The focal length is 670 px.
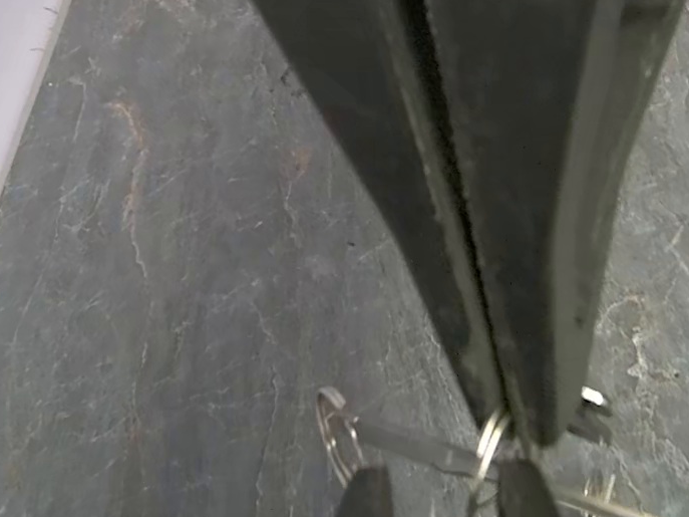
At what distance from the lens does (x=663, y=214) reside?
12.86 inches

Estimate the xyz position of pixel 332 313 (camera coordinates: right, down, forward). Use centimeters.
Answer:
(-0.5, 2.7, 40.9)

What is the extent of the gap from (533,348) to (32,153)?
24.22 inches

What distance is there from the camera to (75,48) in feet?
2.127

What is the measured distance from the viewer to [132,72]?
590 mm

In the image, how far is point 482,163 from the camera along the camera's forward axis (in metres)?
0.071

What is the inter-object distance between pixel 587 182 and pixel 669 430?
26.6 cm

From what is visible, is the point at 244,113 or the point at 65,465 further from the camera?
the point at 244,113

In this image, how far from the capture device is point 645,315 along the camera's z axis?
31.8 centimetres

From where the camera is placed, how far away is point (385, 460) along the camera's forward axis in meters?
0.364

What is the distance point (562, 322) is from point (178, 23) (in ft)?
1.865

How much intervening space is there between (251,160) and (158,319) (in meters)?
0.113

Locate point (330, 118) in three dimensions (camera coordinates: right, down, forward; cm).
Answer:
(-0.1, -1.6, 7.9)

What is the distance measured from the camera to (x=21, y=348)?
0.532 meters

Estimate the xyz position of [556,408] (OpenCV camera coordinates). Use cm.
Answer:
(2.8, 1.7, 8.9)

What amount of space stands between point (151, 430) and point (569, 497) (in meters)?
0.253

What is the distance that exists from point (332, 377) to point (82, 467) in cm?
17.4

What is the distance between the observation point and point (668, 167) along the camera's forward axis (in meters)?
0.331

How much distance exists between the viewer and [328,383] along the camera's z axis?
0.395 metres
